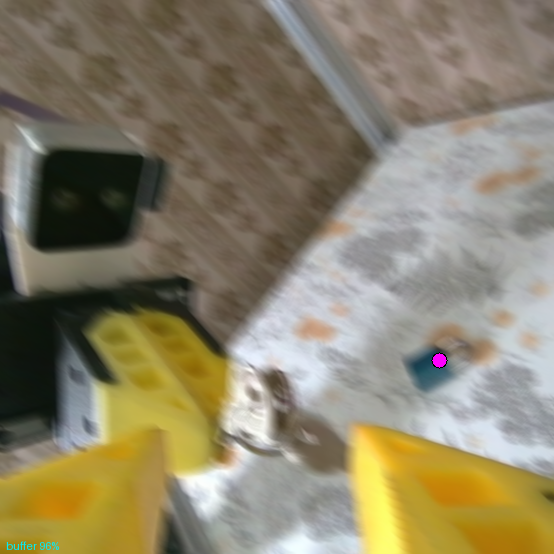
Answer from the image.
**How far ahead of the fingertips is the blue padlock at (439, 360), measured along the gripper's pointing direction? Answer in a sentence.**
The axial distance from the jaws to the blue padlock at (439, 360) is 0.287 m.

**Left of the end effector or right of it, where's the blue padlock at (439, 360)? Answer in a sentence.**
Compared with the jaws, the blue padlock at (439, 360) is off to the right.

